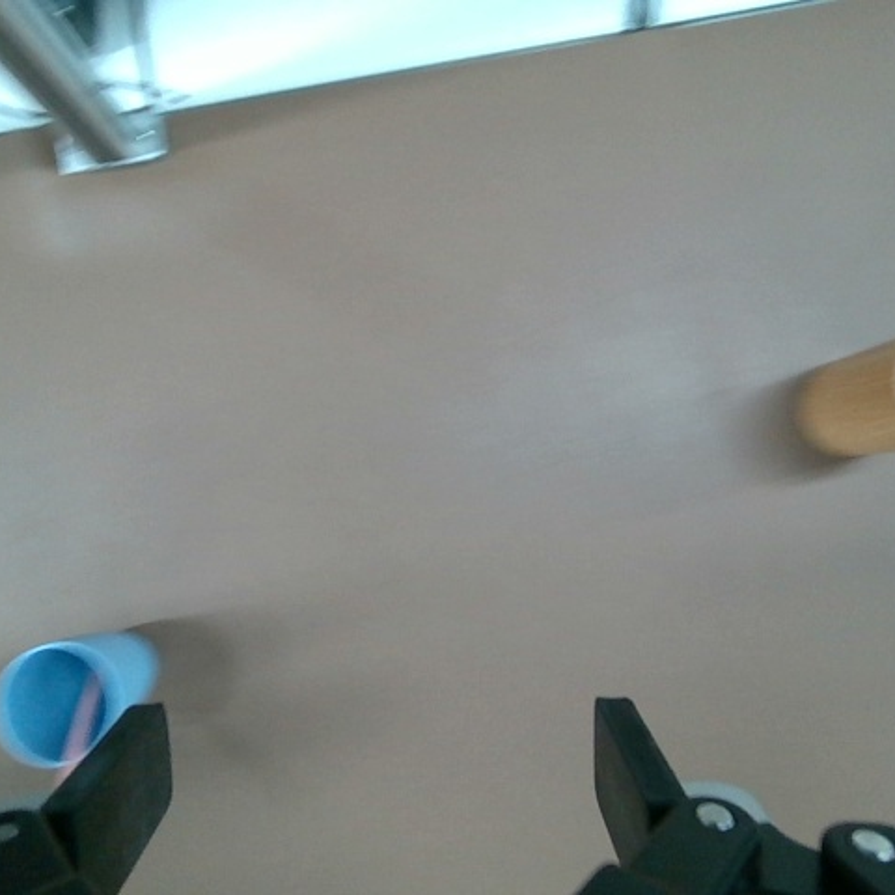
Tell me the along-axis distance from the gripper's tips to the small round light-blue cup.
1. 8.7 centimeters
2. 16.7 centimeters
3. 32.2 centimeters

3

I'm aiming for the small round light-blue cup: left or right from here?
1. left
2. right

1

